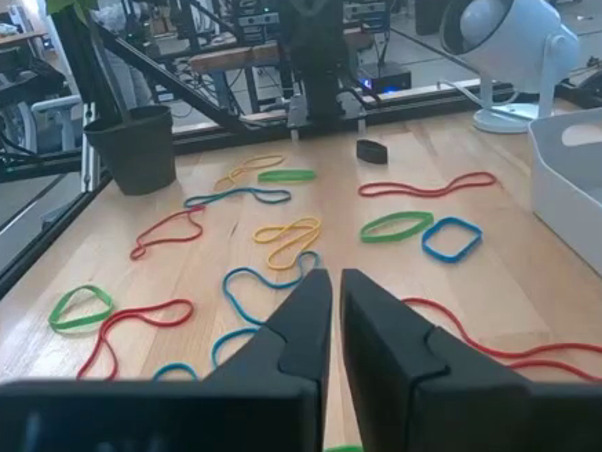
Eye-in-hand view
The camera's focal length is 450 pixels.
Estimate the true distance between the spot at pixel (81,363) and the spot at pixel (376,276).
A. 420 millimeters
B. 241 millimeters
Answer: B. 241 millimeters
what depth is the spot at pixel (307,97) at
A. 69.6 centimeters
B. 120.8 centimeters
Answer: A. 69.6 centimeters
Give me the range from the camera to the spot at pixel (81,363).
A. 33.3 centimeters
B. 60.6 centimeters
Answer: A. 33.3 centimeters
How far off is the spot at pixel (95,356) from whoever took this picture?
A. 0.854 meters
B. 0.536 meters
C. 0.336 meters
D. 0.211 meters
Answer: C. 0.336 meters
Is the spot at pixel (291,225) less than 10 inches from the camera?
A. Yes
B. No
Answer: B. No
